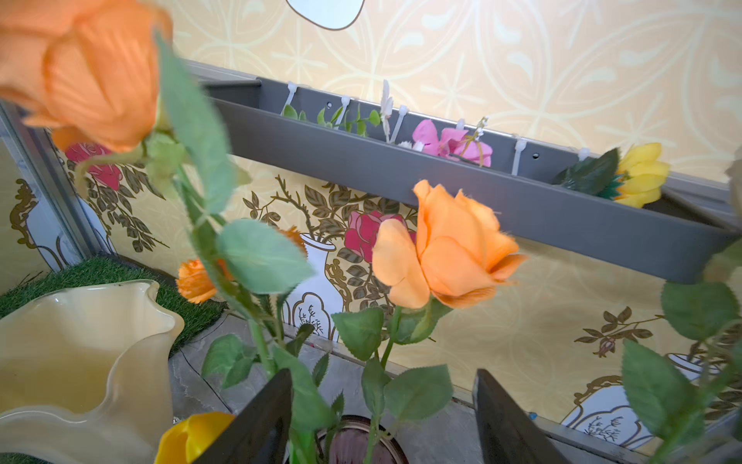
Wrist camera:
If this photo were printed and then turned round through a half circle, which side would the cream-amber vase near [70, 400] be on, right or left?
Right
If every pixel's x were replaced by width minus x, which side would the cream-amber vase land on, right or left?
Right
